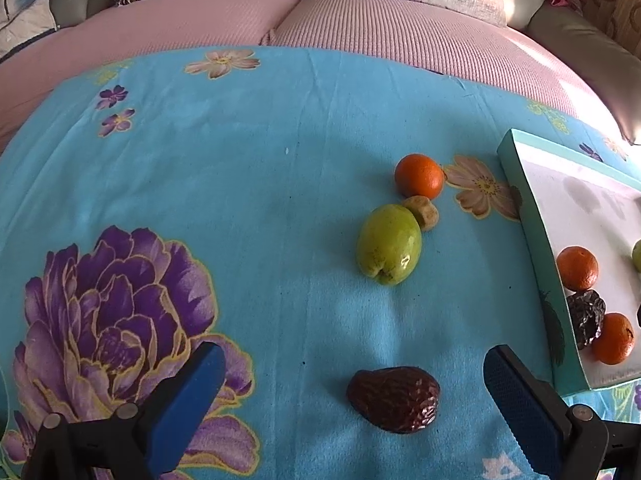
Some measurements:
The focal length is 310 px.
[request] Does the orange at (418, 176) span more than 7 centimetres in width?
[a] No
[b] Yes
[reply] [a] No
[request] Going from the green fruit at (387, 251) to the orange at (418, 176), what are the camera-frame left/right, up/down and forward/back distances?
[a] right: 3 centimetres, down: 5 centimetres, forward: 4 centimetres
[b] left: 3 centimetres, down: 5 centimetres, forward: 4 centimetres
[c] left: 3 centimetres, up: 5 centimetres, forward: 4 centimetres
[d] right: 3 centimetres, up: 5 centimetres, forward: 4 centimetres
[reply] [d] right: 3 centimetres, up: 5 centimetres, forward: 4 centimetres
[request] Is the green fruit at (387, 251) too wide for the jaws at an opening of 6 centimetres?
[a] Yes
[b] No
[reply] [b] No
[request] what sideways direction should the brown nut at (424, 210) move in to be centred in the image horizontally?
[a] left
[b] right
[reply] [a] left
